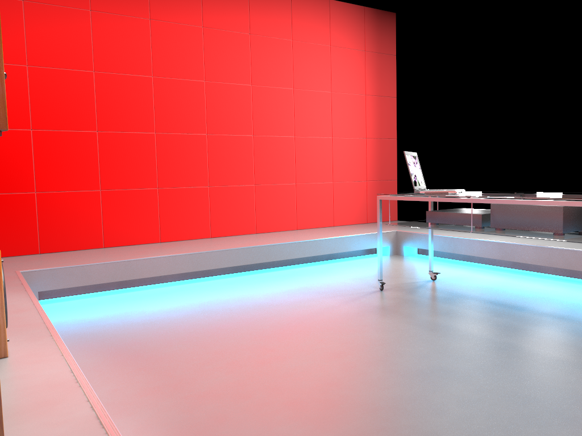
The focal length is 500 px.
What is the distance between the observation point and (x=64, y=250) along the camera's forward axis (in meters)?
4.19

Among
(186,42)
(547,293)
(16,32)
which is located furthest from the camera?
(186,42)

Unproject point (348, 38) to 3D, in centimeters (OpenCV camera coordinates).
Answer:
(65, -202, 567)

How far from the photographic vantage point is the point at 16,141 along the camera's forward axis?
3957mm

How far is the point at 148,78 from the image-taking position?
4.49 metres

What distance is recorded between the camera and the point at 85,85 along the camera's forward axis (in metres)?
4.21

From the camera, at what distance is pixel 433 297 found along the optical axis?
3363 millimetres

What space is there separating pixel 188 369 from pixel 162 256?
176cm

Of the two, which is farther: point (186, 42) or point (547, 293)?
point (186, 42)

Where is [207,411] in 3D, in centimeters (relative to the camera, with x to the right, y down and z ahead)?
(-30, 69, 180)

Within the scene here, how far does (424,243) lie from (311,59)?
7.52 ft

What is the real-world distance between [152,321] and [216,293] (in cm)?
73

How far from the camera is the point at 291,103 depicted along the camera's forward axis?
531cm

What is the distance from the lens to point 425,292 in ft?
11.5

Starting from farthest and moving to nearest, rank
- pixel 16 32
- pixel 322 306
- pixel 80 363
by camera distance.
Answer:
pixel 16 32
pixel 322 306
pixel 80 363

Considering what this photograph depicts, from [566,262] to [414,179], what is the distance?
1.37 metres

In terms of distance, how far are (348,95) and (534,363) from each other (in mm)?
4098

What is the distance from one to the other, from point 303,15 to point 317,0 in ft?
0.87

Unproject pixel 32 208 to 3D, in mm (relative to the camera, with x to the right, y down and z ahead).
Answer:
(-2074, -75, 4046)

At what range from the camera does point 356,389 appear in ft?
6.37

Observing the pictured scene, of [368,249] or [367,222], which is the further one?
[367,222]

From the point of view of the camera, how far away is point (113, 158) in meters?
4.37

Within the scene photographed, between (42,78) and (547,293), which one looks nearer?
(547,293)
